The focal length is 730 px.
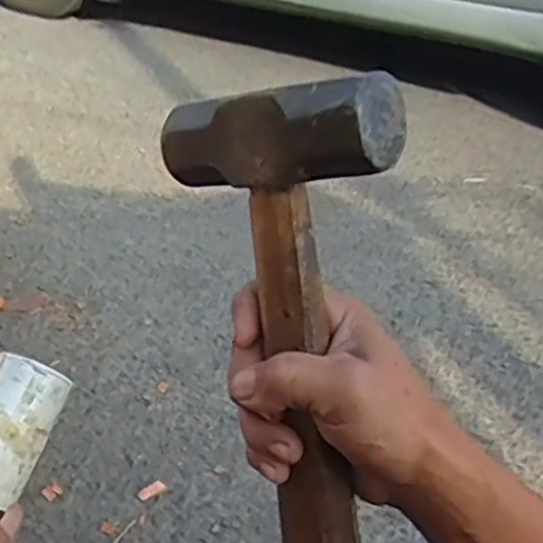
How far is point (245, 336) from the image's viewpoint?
0.35 meters

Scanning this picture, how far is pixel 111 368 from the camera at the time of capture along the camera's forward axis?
4.139 ft

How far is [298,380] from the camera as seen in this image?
31.8cm

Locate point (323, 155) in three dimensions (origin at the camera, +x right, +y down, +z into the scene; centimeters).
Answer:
(2.0, -4.6, 29.8)

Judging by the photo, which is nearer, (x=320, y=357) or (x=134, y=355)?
(x=320, y=357)

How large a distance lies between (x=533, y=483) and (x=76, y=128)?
1.90 metres

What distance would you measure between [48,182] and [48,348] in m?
0.89

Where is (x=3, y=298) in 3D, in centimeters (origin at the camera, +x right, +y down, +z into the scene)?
(-52.9, 5.2, 139.9)

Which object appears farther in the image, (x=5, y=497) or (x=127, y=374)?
(x=127, y=374)

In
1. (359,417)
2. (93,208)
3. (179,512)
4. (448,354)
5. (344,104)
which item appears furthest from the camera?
(93,208)

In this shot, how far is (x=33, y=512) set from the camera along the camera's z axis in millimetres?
941

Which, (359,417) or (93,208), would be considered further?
(93,208)

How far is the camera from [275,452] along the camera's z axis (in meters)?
0.35

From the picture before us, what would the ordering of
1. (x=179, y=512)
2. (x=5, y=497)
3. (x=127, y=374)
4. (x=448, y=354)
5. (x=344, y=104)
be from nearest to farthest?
1. (x=5, y=497)
2. (x=344, y=104)
3. (x=179, y=512)
4. (x=127, y=374)
5. (x=448, y=354)

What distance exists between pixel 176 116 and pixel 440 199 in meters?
1.97

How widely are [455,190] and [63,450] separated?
64.63 inches

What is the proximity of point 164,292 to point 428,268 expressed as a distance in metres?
0.69

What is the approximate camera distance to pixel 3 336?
1.30 m

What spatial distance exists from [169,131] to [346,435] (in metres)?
0.16

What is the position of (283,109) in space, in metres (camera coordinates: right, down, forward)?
(0.005, -0.065, 0.300)

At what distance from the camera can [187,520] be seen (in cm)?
98.4

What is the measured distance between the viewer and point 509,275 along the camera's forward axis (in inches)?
72.32

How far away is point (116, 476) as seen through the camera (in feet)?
3.41
